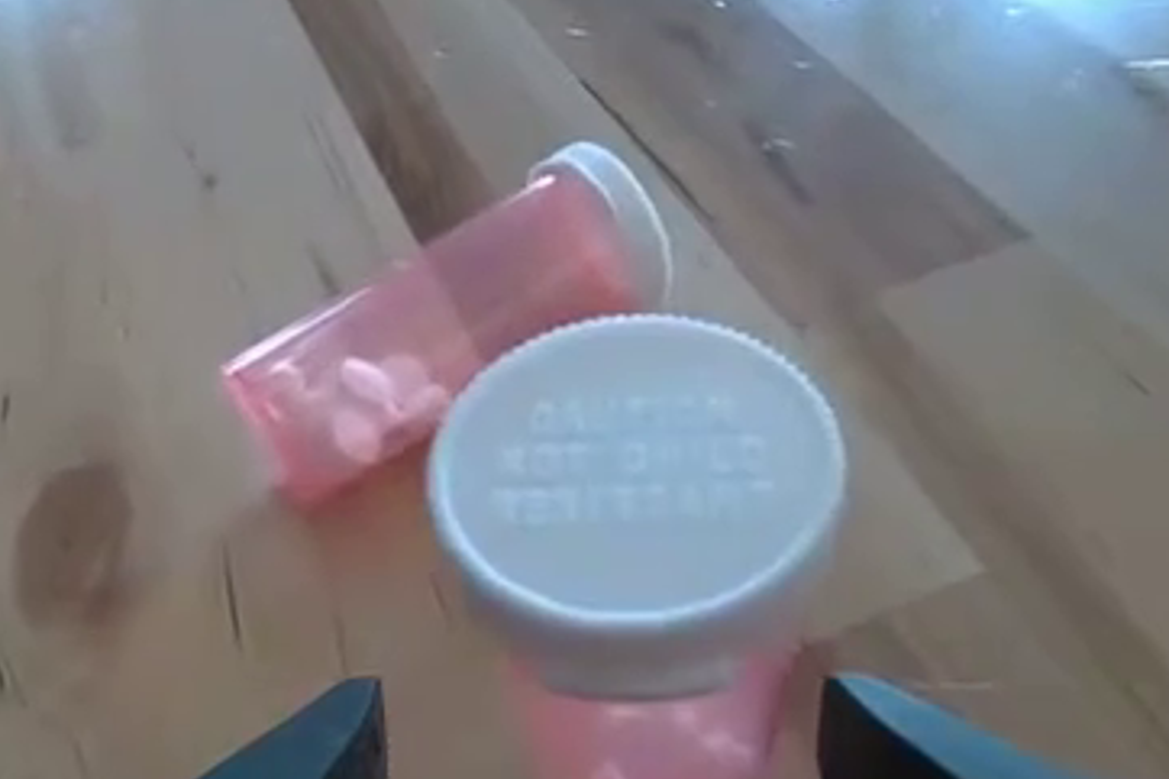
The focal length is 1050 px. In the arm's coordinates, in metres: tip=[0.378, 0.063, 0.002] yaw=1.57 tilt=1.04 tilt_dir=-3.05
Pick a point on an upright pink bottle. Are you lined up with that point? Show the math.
Upright pink bottle: at (631, 612)
Where the gripper would land if it went straight down: (624, 716)
Gap right in the picture ~ 0.003 m
Gap up in the picture ~ -0.020 m (measured parallel to the ground, though from here the point appears above the landing spot)
Picture right, in the arm's axes = (cos(yaw), sin(yaw)) = (cos(1.57), sin(1.57)) = (0.001, 1.000)
Picture up, in the arm's axes = (-sin(yaw), cos(yaw)) = (-1.000, 0.001)
Move = gap right * picture right + gap up * picture up = 0.003 * (0.001, 1.000) + (-0.020) * (-1.000, 0.001) = (0.020, 0.003) m
New position = tip + move = (0.378, 0.063) + (0.020, 0.003) = (0.398, 0.066) m
Distance to move = sqrt(0.020**2 + 0.003**2) = 0.02022 m
Lined up (within 0.02 m)? 0.02022 >= 0.02, so no
